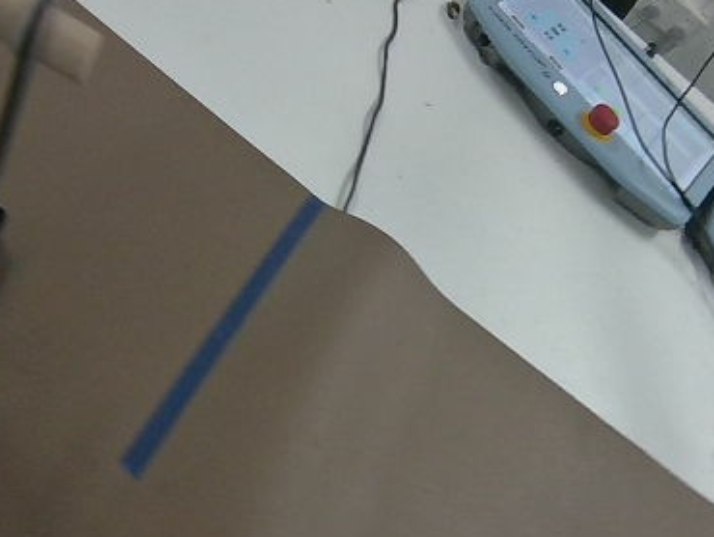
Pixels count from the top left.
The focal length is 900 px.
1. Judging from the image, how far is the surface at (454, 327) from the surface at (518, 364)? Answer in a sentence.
Going straight from the surface at (454, 327) to the surface at (518, 364) covers 0.045 m.
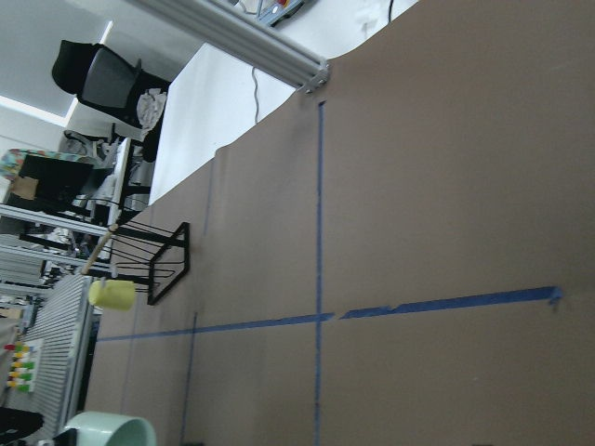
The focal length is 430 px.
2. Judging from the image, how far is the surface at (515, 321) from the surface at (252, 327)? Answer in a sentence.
Going straight from the surface at (515, 321) to the surface at (252, 327) covers 0.435 m.
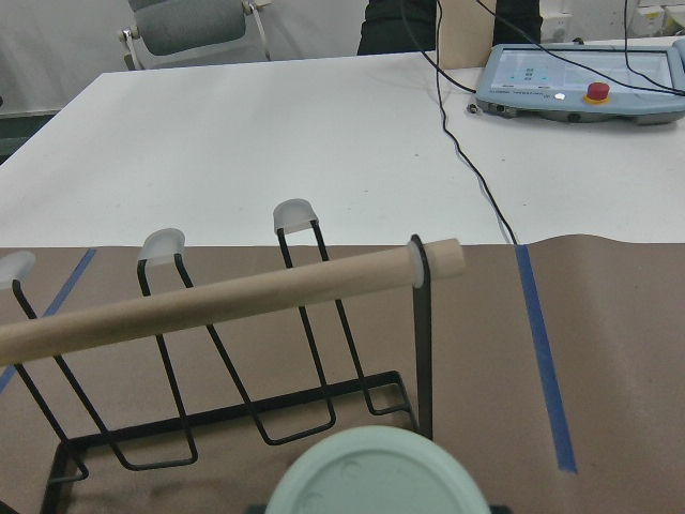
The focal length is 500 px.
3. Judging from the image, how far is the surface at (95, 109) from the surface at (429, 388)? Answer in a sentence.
Going straight from the surface at (95, 109) to the surface at (429, 388) covers 1.002 m.
